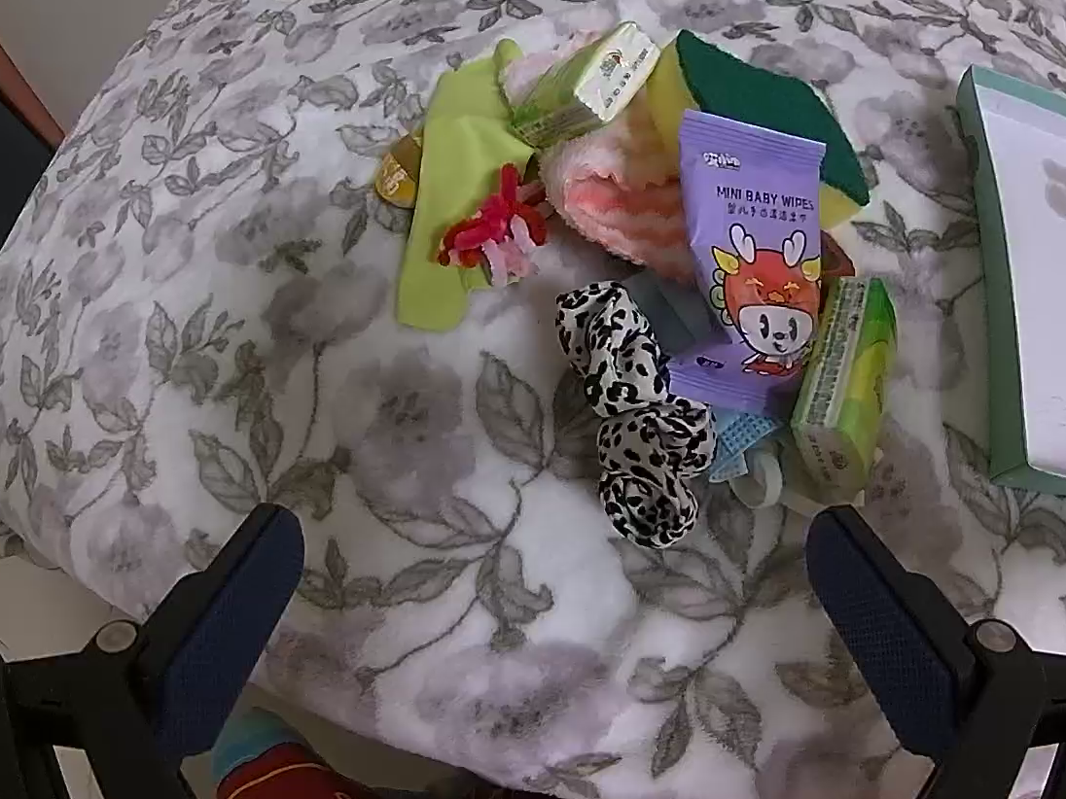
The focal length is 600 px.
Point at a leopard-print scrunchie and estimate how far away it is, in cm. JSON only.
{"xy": [653, 440], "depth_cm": 18.1}
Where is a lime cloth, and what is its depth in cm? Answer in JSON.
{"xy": [469, 137], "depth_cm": 27.9}
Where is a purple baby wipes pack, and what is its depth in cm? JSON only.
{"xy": [750, 181], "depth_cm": 18.4}
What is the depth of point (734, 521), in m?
0.206
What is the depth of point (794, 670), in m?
0.178
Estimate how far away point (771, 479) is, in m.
0.209
